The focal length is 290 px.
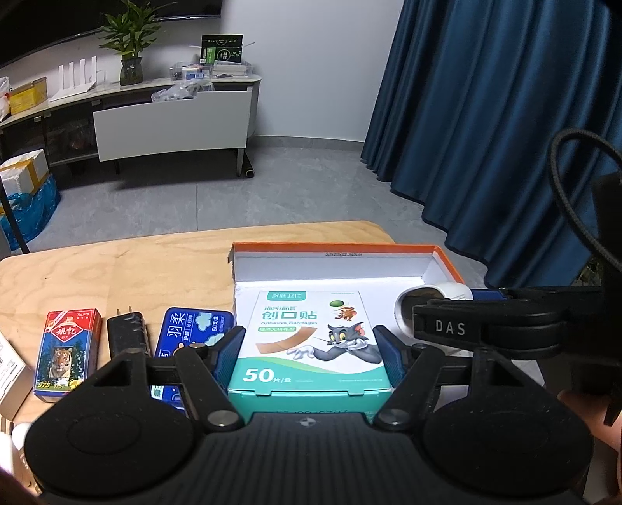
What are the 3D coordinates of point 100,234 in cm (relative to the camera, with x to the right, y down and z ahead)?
(-74.4, -11.2, 83.0)

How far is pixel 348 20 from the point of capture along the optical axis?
1.085m

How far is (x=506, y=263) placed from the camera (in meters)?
0.894

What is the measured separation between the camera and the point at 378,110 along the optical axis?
54.80 inches

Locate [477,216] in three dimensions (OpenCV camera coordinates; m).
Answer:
(0.646, -0.195, 0.979)

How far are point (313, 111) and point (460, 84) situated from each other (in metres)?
0.819

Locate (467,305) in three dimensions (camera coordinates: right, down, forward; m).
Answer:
(0.073, 0.018, 0.120)

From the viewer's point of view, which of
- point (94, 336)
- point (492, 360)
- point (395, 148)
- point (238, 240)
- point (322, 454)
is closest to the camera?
point (322, 454)

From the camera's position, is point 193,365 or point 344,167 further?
point 344,167

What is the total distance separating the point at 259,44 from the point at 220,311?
1.448 meters

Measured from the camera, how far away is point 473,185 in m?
0.969

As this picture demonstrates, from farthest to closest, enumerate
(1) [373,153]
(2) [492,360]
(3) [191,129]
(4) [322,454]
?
(1) [373,153] → (3) [191,129] → (2) [492,360] → (4) [322,454]

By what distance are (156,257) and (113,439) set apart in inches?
11.25

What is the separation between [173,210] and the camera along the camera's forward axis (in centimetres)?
99.1

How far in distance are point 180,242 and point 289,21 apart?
4.538ft

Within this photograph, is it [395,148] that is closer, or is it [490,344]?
[490,344]

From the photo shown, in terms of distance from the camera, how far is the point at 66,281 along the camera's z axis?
24.0cm

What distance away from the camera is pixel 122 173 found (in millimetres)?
1127

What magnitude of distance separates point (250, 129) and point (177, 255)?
3.096 feet

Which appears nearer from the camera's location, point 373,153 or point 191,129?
point 191,129

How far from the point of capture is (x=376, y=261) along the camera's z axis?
0.306m

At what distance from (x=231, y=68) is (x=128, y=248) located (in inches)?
44.36

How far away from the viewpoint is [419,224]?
121.9 cm
